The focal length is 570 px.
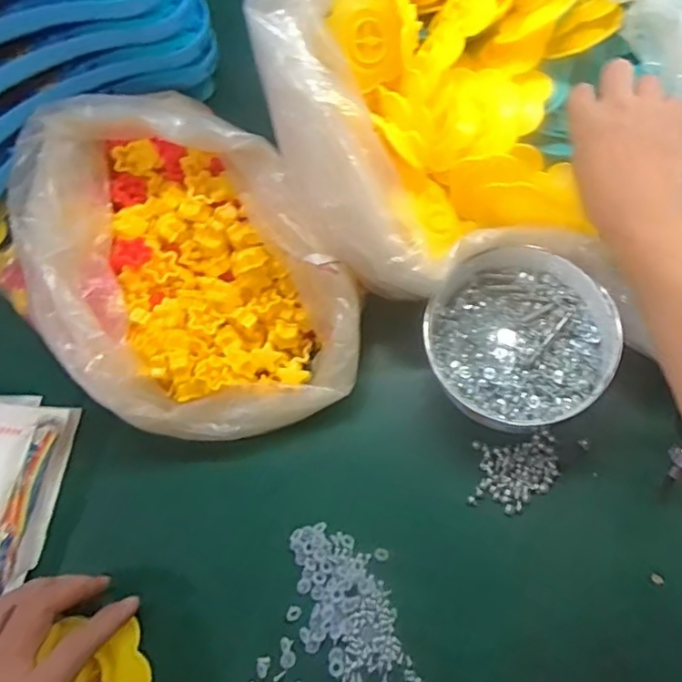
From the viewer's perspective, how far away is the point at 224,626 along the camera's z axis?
42.6cm

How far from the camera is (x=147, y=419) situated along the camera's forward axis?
1.433 ft

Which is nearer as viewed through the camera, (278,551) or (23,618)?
(23,618)

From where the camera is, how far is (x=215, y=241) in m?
0.478

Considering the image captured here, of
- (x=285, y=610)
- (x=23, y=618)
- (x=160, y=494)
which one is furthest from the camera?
(x=160, y=494)

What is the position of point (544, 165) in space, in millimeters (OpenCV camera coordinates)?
(178, -154, 460)

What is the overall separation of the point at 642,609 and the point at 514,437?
14.3 centimetres

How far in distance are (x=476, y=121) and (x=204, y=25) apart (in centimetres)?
27.1

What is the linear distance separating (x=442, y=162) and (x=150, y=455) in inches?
13.05

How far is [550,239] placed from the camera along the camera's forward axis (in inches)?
16.61

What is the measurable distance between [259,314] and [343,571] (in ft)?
0.650

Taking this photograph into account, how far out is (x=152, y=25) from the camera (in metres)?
0.504

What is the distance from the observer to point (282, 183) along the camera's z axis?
425mm

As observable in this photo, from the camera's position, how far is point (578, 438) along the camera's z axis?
0.425 m

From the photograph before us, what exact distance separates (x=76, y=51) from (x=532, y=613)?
573 millimetres

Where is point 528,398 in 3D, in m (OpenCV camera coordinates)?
(0.147, 0.043, 0.428)

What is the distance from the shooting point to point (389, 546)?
426 mm

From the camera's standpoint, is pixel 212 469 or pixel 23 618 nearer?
pixel 23 618

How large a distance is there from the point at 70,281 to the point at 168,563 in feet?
0.696

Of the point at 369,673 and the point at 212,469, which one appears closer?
the point at 369,673

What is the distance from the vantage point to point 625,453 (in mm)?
411

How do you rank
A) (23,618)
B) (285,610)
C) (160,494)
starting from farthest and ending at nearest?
(160,494)
(285,610)
(23,618)

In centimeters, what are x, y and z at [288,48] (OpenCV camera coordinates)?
(-3.4, -20.0, 37.9)
